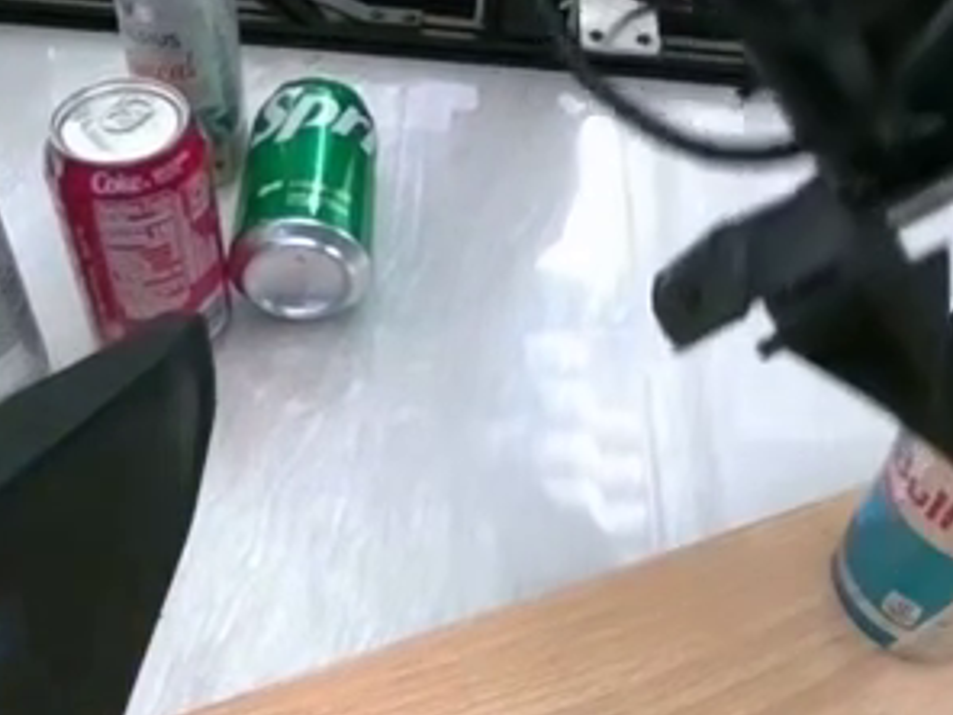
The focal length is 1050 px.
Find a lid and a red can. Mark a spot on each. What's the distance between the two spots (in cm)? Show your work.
Lid: pixel (117, 123), depth ~ 42.3 cm
Red can: pixel (133, 185), depth ~ 41.1 cm
Gap in the image plane ~ 2.7 cm
Depth gap = 42.3 - 41.1 = 1.2 cm
Distance = sqrt(gap in the image plane**2 + depth gap**2) = sqrt(2.7**2 + 1.2**2) = 3.0 cm
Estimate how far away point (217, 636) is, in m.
0.390
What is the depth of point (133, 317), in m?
0.454
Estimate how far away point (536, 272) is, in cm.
54.1
